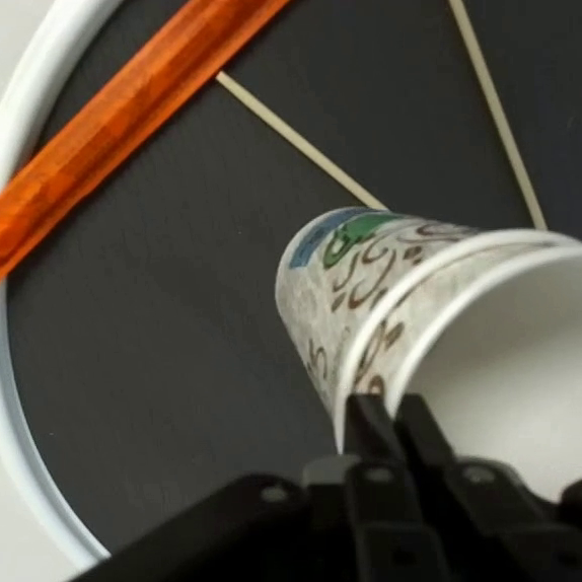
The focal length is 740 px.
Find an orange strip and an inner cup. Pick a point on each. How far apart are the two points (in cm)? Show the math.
Orange strip: at (100, 153), depth ≈ 30.4 cm
Inner cup: at (560, 368), depth ≈ 22.2 cm
Gap in the image plane ≈ 17.7 cm
Depth gap = 30.4 - 22.2 = 8.2 cm
Total distance = sqrt(gap in the image plane^2 + depth gap^2) = sqrt(17.7^2 + 8.2^2) = 19.5 cm
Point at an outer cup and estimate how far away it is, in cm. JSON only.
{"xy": [541, 331], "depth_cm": 22.1}
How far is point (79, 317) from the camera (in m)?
0.344
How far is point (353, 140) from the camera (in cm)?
33.0
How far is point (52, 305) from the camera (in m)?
0.338
